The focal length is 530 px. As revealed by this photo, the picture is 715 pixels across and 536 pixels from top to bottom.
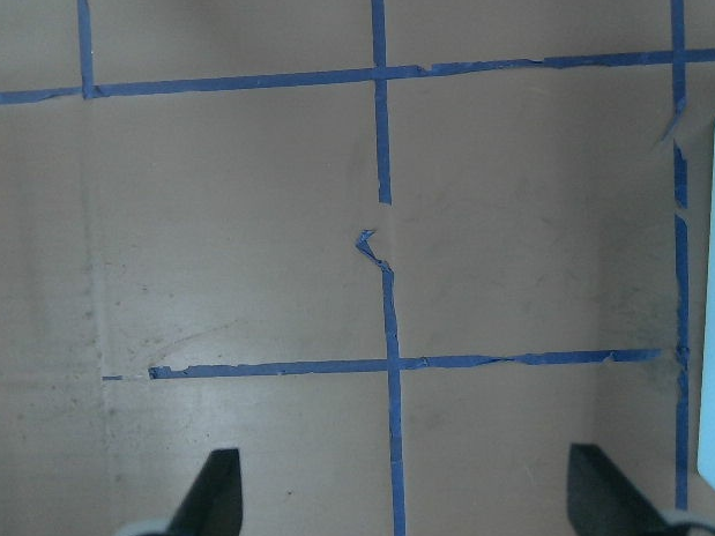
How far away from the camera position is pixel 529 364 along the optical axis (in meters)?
0.442

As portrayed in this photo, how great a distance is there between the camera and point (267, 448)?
46.3 centimetres

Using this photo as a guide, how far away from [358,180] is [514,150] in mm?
128

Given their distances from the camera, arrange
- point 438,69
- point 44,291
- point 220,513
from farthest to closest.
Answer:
point 44,291 → point 438,69 → point 220,513

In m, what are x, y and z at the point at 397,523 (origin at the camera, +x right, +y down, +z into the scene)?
(0.035, 0.220, 0.462)

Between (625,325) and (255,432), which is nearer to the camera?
(625,325)

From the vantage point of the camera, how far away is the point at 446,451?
1.488ft

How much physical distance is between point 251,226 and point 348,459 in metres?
0.214

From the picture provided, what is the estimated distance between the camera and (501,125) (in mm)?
426

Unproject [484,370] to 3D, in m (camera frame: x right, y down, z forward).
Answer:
(0.106, 0.085, 0.445)

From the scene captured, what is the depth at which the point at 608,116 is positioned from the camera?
0.420m

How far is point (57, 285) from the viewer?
461 millimetres

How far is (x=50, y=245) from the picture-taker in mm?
458

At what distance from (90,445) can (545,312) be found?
16.06 inches

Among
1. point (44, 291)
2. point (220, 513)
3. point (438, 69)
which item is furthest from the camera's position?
point (44, 291)

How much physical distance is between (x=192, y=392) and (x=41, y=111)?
268mm

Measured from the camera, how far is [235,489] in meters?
0.139

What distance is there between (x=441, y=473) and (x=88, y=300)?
336 mm

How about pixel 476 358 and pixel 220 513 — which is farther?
pixel 476 358

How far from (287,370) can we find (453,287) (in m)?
0.157

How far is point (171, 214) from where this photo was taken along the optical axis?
0.449 m

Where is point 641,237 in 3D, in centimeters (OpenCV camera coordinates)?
(23.0, -2.5, 42.7)

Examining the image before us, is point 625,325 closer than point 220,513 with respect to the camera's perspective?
No
